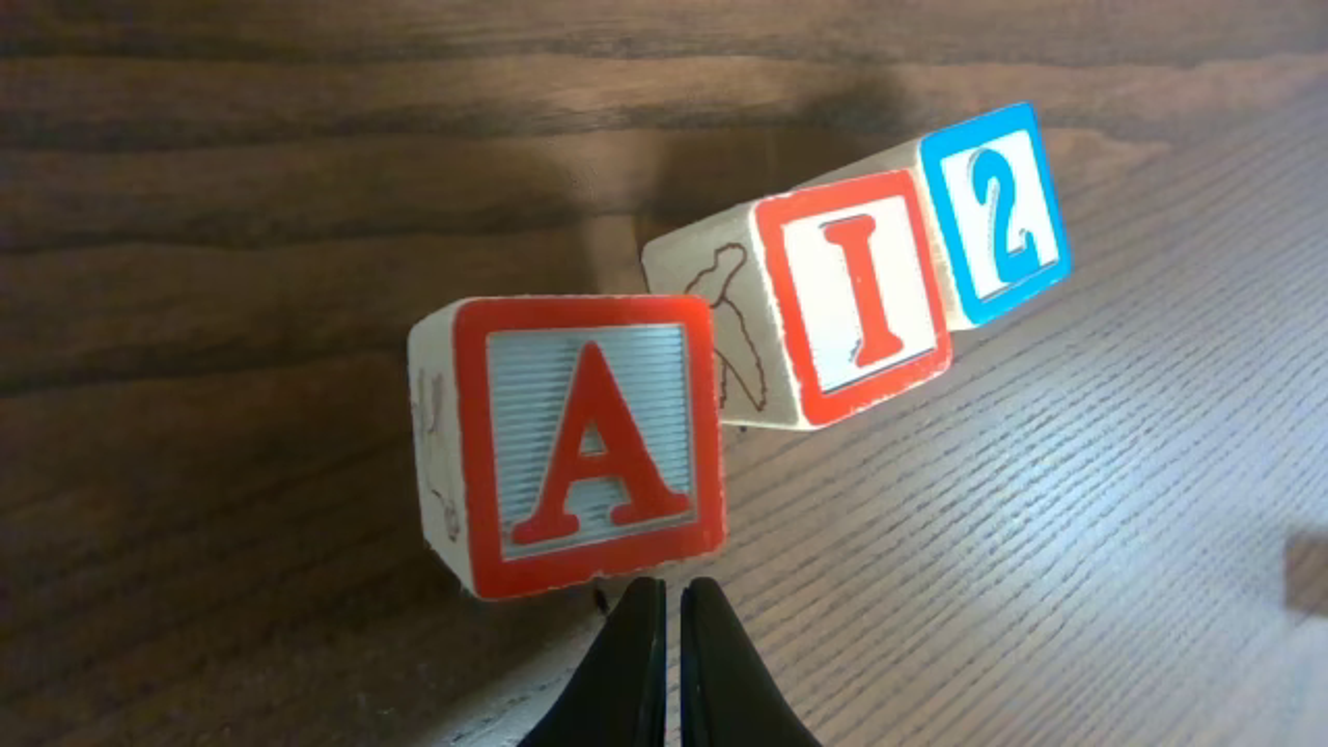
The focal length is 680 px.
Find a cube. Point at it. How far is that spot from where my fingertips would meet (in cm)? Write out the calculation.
Where the fingertips would meet: at (663, 612), depth ≈ 9.5 cm
Cube: at (565, 405), depth ≈ 6.9 cm
Ahead = object depth − fingertip depth = 6.9 − 9.5 = -2.6 cm
Right of the fingertips ≈ -1.0 cm
Down from the fingertips ≈ -3.0 cm
Straight-line distance = √(ahead² + right² + down²) = √((-2.6)² + (-1.0)² + (-3.0)²) = 4.1 cm
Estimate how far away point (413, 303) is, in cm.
9.1
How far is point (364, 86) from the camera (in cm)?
8.9
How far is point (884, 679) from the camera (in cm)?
13.3
